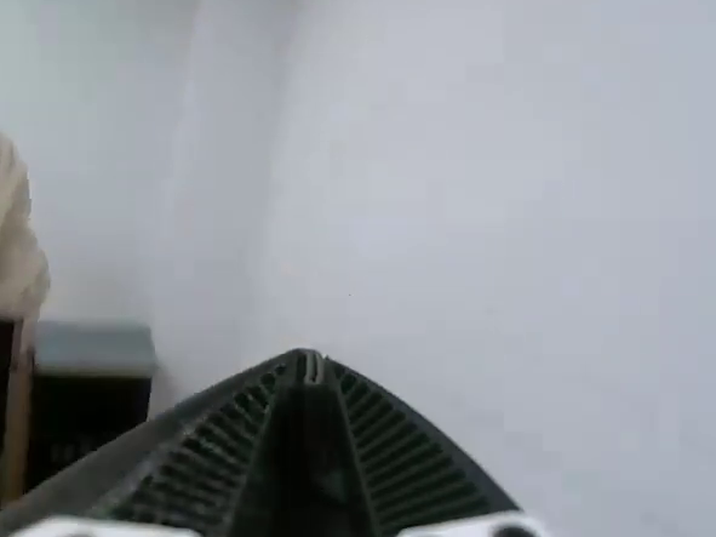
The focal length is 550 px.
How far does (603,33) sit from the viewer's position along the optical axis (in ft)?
1.591

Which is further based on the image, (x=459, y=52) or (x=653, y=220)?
(x=459, y=52)

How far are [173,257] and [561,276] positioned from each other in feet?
2.789

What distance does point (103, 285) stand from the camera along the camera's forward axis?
1.126 meters

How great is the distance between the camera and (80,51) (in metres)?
1.031

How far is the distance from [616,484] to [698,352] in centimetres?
12.1

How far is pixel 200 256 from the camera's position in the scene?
1.073 metres

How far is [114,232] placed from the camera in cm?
111.6

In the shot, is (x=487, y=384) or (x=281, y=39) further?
(x=281, y=39)

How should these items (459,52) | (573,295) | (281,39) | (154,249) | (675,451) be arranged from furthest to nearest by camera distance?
(154,249)
(281,39)
(459,52)
(573,295)
(675,451)

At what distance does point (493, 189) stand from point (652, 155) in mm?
157

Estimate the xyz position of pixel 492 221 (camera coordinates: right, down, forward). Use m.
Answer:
(0.136, -0.048, 0.563)

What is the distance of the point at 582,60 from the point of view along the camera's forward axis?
1.641ft

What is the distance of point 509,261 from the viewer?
0.541m

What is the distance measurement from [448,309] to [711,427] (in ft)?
0.869

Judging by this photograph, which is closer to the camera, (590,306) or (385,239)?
(590,306)

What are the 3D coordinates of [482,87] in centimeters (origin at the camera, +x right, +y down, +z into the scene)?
(13.3, -19.2, 59.2)

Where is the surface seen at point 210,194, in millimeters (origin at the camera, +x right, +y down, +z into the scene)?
(-288, -144, 1063)

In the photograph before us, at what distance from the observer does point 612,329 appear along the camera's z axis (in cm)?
45.0

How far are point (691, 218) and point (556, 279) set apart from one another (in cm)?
11.7

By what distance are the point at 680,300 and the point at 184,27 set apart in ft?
3.351

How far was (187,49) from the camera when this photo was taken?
1100 millimetres

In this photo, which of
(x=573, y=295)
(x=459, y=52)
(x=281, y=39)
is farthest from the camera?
(x=281, y=39)
